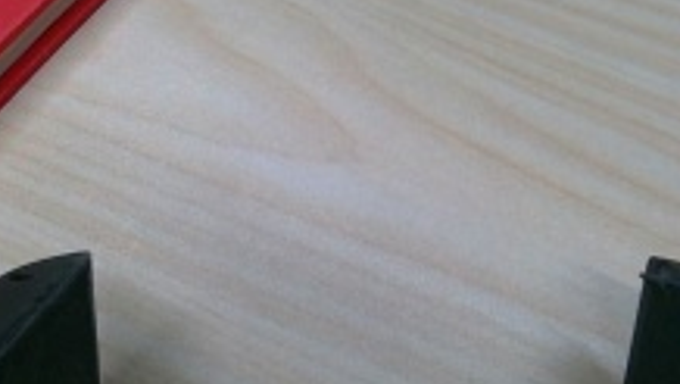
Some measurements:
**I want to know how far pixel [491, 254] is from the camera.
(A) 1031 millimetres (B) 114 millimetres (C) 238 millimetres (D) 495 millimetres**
(B) 114 millimetres

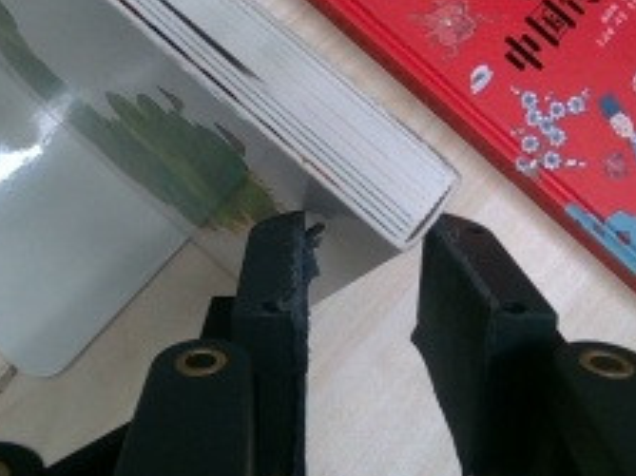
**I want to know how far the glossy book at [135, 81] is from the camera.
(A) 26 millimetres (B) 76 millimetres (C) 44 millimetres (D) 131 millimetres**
(D) 131 millimetres

